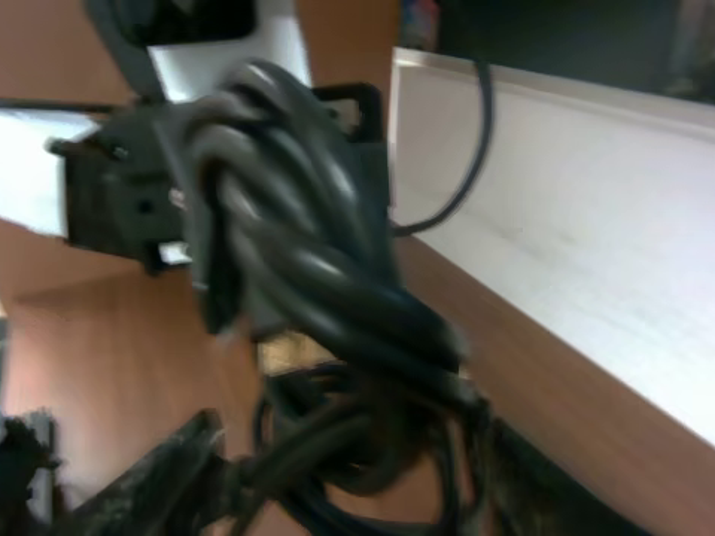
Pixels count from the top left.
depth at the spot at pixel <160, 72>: 164 mm
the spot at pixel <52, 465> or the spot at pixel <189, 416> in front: the spot at pixel <52, 465>
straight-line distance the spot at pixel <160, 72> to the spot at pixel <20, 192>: 140 mm
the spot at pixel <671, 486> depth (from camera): 573 mm
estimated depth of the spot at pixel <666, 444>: 625 mm
